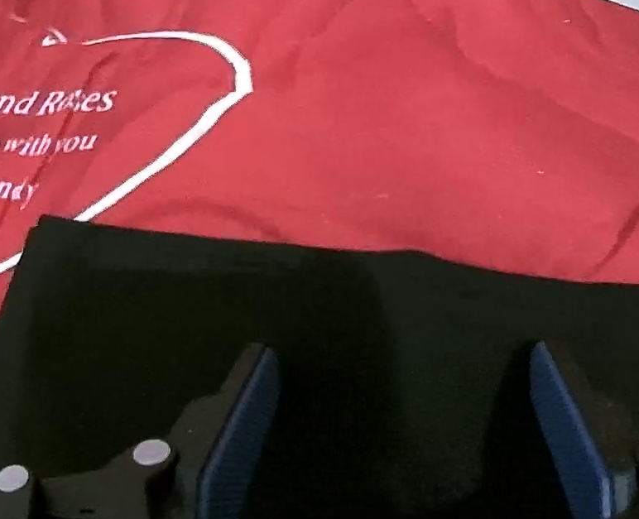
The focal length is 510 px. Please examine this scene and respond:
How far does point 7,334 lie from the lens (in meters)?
0.151

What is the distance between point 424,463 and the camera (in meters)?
0.111

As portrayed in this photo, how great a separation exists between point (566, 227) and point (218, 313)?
0.330ft

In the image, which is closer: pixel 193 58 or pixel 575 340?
pixel 575 340

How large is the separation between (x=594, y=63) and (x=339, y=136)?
0.111 meters

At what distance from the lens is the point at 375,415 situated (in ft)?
0.388

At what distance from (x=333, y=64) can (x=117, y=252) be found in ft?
0.382

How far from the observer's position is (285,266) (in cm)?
14.0

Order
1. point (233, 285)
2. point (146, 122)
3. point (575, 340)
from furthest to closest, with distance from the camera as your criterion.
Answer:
point (146, 122), point (233, 285), point (575, 340)

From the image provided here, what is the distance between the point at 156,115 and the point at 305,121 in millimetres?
61

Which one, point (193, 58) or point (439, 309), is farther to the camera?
point (193, 58)

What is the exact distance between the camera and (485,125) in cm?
17.0

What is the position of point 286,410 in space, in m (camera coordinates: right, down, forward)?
(-0.009, 0.038, 0.124)

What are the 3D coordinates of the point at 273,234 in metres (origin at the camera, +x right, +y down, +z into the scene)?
(-0.014, -0.007, 0.150)

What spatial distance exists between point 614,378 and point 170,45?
0.229 meters

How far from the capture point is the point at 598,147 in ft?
0.506

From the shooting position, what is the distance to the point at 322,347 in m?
0.128

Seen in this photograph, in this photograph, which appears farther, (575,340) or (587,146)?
(587,146)

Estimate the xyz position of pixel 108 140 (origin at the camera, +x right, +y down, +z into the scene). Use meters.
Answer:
(-0.085, -0.045, 0.185)

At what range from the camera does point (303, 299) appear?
5.30 inches

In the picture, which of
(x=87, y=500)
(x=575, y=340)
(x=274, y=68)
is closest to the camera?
(x=87, y=500)

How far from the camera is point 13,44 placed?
226 mm

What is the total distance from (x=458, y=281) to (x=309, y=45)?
5.46 inches
